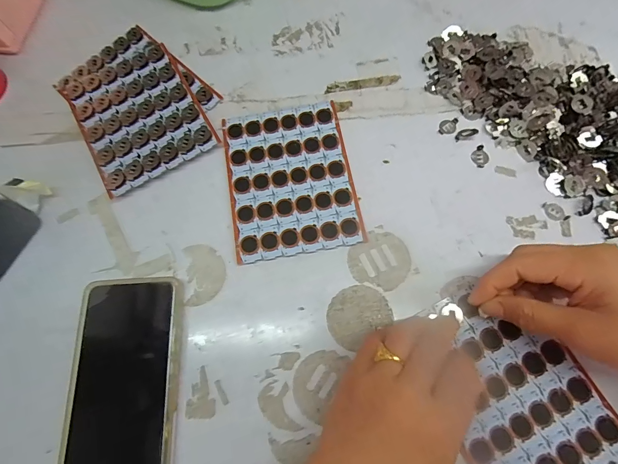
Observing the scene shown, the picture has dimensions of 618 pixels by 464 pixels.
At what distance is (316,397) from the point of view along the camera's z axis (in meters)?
0.26

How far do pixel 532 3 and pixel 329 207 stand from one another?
0.34 metres

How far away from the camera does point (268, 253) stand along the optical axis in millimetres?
295

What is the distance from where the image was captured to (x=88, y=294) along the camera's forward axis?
28.3cm

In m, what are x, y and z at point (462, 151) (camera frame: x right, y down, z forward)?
(0.150, -0.079, 0.327)

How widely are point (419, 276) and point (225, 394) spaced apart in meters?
0.19

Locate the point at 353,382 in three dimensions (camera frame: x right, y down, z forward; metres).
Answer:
(0.030, 0.102, 0.225)

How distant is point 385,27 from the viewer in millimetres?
379

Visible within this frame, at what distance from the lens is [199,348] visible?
10.83 inches

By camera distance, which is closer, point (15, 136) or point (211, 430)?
point (211, 430)

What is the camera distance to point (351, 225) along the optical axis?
0.30 metres

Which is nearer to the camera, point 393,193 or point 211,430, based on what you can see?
point 211,430

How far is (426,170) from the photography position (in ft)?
1.07

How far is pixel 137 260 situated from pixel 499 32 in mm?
447

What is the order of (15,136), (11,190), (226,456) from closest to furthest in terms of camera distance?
(226,456)
(11,190)
(15,136)

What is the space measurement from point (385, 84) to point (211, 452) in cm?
37.5

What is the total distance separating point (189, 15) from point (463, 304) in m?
0.43

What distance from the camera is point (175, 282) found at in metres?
0.28

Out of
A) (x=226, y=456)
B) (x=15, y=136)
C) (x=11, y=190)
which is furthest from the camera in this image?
(x=15, y=136)

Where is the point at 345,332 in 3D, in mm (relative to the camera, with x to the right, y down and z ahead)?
(31, 83, 277)

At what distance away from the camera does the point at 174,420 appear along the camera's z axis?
10.13 inches

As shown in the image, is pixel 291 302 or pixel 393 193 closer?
pixel 291 302

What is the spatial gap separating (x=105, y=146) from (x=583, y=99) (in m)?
0.45
